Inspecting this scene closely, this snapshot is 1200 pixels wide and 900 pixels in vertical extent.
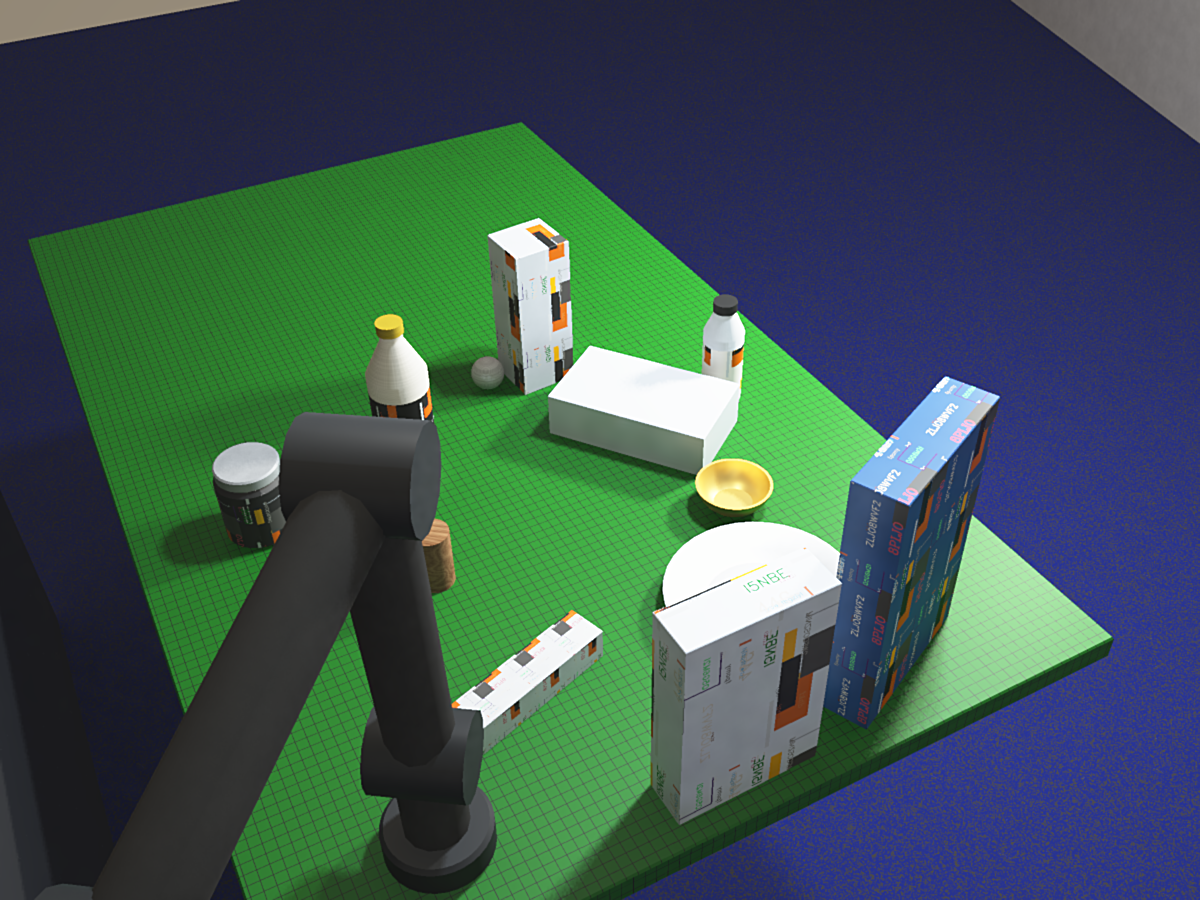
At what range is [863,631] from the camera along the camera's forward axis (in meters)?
1.090

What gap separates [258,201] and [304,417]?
1.358m

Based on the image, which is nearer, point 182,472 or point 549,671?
point 549,671

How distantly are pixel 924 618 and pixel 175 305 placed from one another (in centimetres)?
116.4

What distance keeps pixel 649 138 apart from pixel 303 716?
311.6 cm

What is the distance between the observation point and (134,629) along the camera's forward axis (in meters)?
2.354

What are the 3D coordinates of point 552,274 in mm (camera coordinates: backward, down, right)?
(-1499, -217, -59)

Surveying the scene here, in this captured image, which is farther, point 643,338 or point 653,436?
point 643,338

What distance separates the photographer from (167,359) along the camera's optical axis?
5.452 ft

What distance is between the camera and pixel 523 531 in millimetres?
1384

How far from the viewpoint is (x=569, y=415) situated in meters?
1.487

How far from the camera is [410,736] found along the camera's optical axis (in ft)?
3.035

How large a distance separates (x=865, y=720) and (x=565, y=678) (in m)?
0.292

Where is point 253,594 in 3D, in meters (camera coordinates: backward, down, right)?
(-0.719, 0.086, -0.205)

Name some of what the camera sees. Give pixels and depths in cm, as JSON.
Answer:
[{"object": "bowl", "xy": [734, 487], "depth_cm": 142.8}]

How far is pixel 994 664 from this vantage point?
1220 millimetres

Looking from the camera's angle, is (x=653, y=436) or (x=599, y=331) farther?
(x=599, y=331)

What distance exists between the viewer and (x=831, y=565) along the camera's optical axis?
51.50 inches
